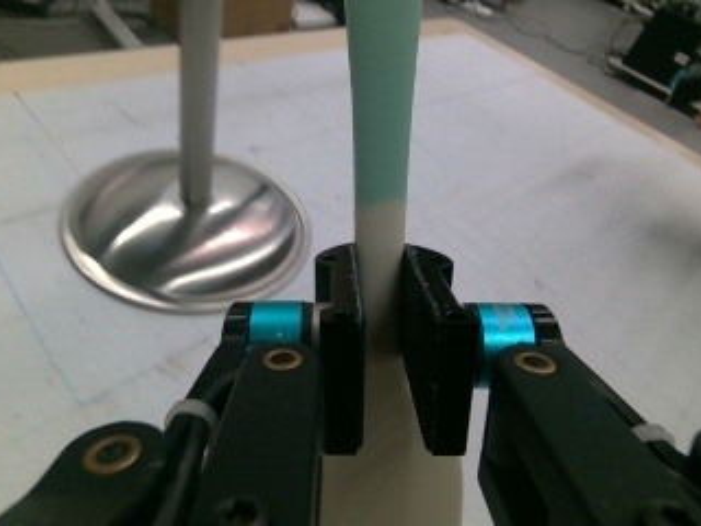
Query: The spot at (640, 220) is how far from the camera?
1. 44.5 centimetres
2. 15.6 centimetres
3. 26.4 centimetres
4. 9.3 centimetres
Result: 1
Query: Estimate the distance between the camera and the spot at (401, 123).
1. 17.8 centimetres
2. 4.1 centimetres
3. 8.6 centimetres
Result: 3
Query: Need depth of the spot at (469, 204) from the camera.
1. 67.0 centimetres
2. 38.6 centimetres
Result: 2
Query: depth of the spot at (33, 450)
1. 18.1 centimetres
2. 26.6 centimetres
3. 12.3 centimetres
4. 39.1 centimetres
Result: 1
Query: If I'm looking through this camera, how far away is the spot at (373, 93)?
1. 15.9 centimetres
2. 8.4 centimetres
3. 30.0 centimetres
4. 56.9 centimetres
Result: 2
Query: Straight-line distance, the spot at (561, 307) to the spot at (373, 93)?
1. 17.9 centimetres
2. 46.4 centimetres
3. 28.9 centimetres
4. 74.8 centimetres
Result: 3
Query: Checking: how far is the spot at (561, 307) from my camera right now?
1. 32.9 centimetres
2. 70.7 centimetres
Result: 1
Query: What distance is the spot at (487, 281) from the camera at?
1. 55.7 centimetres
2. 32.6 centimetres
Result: 2
